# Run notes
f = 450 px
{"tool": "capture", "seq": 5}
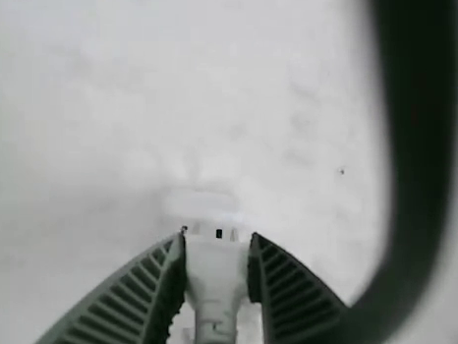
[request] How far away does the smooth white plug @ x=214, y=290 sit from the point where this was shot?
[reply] 11.6 cm.
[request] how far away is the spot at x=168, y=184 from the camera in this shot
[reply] 15.7 cm.
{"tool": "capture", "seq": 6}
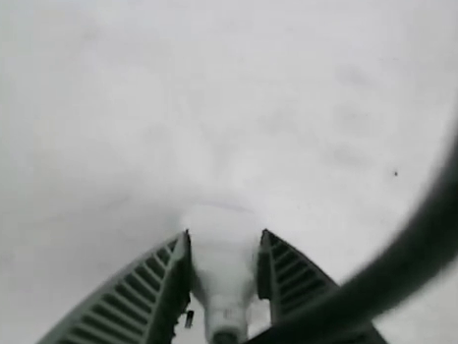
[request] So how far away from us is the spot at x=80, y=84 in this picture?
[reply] 10.9 cm.
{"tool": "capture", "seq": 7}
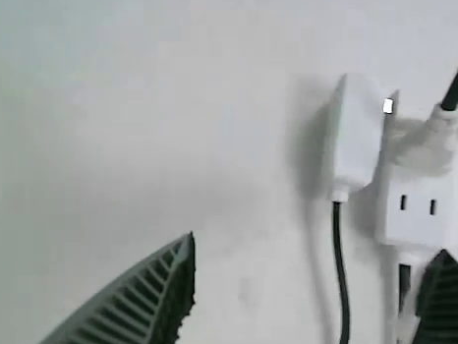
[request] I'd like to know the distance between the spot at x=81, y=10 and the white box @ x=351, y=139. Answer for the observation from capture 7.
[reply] 14.0 cm.
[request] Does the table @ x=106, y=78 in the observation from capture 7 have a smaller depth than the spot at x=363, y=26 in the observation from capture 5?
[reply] No.
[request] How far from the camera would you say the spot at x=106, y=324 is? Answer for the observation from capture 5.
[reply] 9.1 cm.
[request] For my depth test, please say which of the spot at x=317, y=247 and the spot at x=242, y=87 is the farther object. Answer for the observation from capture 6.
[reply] The spot at x=317, y=247.
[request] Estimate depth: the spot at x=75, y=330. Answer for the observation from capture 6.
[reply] 8.7 cm.
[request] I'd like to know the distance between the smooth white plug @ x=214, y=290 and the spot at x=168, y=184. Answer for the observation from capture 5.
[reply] 5.1 cm.
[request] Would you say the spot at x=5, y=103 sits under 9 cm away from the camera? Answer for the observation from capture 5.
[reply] No.
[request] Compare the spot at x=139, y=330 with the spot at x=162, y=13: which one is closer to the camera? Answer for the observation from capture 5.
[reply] The spot at x=139, y=330.
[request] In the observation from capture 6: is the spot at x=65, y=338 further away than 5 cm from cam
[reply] Yes.
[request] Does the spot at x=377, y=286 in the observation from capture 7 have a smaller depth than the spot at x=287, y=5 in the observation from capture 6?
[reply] No.
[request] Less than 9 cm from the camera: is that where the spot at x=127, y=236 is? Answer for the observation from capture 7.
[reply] No.
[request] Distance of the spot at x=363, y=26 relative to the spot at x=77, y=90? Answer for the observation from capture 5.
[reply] 9.3 cm.
